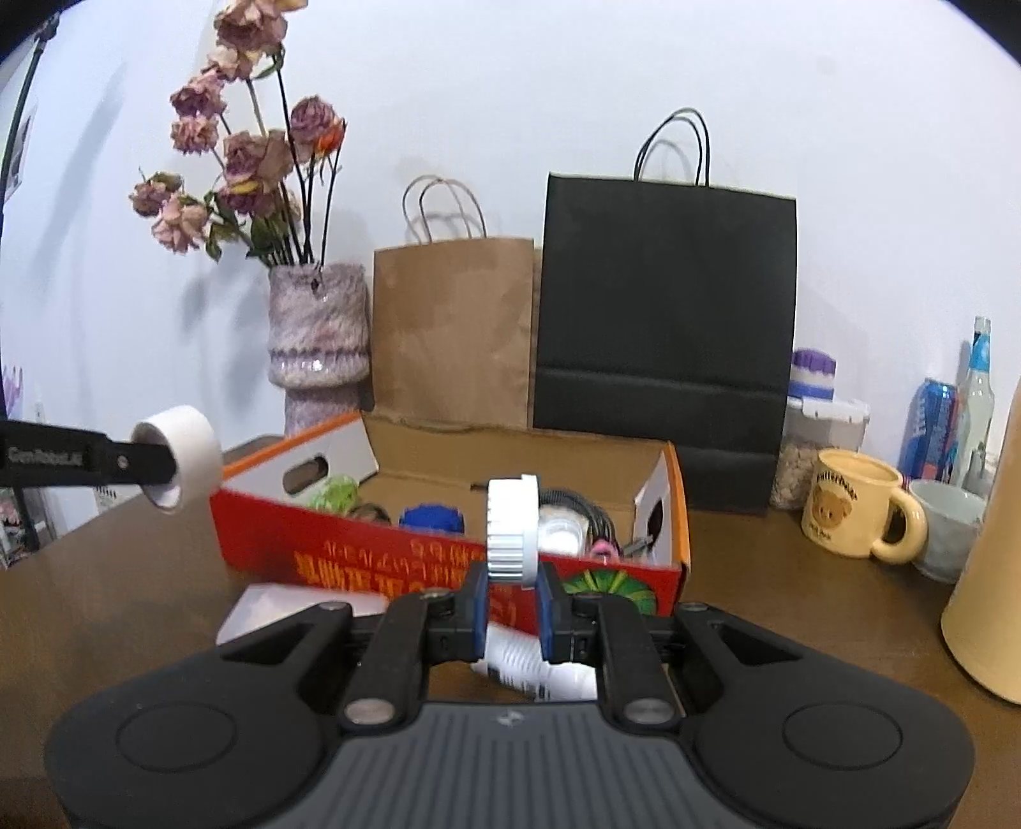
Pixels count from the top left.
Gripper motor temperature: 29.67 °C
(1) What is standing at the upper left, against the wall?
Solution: It is a vase of dried-looking pink flowers.
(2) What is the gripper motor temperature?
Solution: The gripper motor temperature is 29.67 °C.
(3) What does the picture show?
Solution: A black gripper holds a white ribbed object over a brown table with a red cardboard box, paper bags, a vase of flowers and a yellow mug.
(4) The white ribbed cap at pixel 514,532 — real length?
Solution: 1.2 in.
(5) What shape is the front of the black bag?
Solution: Roughly rectangular
